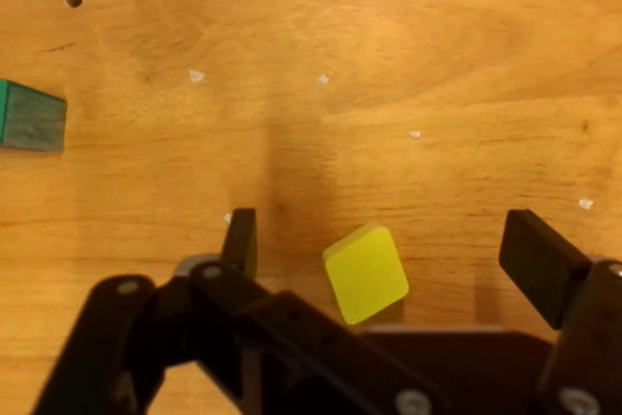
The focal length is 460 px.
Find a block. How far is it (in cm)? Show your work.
Location: (367, 275)
Opposite edges: (331, 285), (399, 259)
Span in the image = √((399 - 331)² + (285 - 259)²) = 73 px
Actual span ≈ 3.0 cm
Depth = focal length × actual span / span in the image = 460 × 3.0 / 73 = 18.9 cm
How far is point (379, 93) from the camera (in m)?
0.217
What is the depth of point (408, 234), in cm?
21.5
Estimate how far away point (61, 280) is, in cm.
23.1
